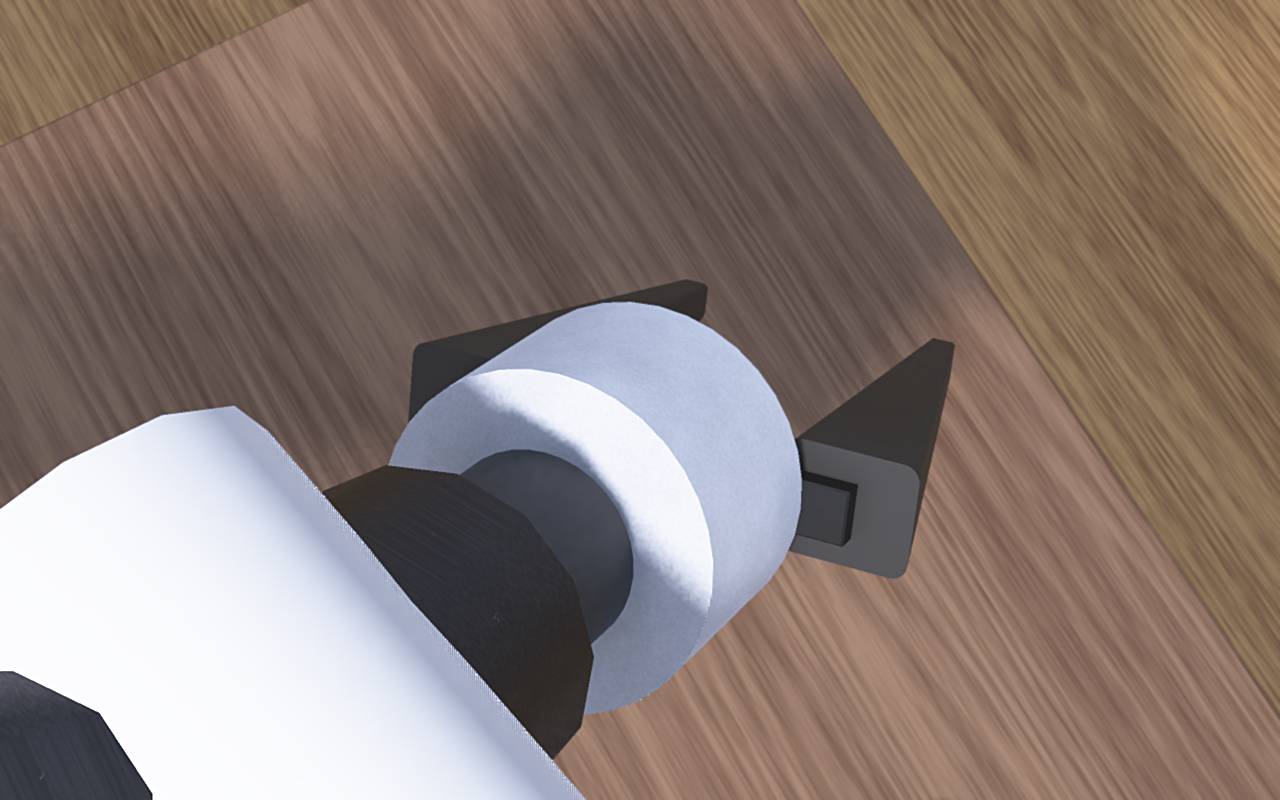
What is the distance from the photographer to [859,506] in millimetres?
583

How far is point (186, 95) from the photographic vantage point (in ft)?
3.100

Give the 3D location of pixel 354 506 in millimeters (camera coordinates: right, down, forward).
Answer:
(-51, 19, 483)

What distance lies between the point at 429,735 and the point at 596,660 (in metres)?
0.138

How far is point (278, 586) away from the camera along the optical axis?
1.399 ft

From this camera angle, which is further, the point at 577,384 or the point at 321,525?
the point at 577,384

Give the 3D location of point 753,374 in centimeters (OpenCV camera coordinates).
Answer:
(2.4, -0.5, 57.3)

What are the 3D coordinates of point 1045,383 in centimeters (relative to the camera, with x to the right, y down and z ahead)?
(13.5, -0.6, 90.6)

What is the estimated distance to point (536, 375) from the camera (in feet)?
1.773

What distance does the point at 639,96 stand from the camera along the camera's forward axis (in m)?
0.947

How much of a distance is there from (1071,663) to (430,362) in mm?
327

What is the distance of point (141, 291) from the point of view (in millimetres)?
916

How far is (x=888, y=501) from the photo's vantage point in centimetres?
57.9

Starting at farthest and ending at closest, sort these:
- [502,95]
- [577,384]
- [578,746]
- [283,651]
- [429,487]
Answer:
[502,95] → [578,746] → [577,384] → [429,487] → [283,651]

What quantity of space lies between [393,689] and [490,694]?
3.1cm

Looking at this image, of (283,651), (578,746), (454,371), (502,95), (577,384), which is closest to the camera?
(283,651)

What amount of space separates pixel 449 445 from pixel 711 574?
61mm

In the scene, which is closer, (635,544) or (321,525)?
(321,525)

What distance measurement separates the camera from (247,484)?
0.440 metres

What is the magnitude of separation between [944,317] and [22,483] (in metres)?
0.311

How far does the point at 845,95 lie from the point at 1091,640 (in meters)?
0.212

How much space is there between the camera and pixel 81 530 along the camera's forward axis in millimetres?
423
